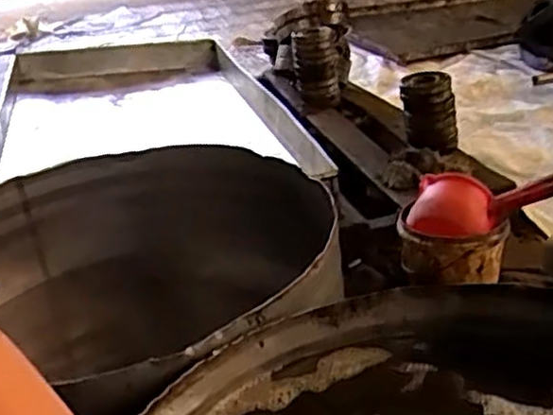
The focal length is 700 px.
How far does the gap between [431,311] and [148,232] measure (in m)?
0.60

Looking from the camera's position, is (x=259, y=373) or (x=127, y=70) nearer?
(x=259, y=373)

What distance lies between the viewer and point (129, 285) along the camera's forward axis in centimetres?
114.5

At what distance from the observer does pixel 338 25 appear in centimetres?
209.6

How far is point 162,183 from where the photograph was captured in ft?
3.88

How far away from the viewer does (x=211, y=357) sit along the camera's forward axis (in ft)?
2.09

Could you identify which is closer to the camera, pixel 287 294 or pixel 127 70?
pixel 287 294

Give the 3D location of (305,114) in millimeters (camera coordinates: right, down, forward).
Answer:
(85, -267, 2010)

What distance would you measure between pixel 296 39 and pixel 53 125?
91.8 cm

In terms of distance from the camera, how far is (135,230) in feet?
3.86

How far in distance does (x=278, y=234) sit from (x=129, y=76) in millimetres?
1787

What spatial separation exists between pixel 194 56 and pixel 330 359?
210.9cm

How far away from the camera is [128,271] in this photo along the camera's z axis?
45.58 inches

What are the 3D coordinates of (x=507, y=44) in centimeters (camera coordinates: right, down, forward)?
(86.4, -60.9, 260.8)

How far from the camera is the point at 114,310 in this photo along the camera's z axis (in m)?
1.13

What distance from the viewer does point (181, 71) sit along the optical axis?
8.517ft

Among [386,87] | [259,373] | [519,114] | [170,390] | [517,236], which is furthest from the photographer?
[386,87]

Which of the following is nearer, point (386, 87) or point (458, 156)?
point (458, 156)

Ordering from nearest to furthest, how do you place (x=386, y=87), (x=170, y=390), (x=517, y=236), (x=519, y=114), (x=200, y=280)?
(x=170, y=390) → (x=200, y=280) → (x=517, y=236) → (x=519, y=114) → (x=386, y=87)

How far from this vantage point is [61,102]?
2437mm

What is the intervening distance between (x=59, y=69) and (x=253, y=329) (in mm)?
2216

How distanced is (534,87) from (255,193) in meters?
1.37

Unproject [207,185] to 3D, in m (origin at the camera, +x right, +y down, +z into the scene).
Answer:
(-0.114, -0.036, 1.151)
